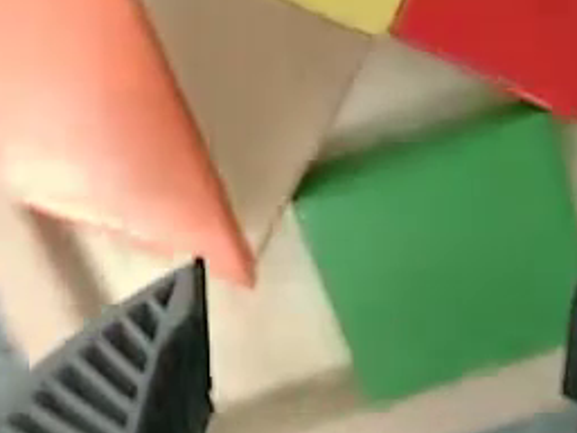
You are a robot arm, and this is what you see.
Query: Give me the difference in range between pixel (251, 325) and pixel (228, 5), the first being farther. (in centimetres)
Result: 2.4
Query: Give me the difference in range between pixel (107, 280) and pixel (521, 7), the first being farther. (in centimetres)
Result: 2.5
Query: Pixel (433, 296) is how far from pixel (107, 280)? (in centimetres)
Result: 4.8
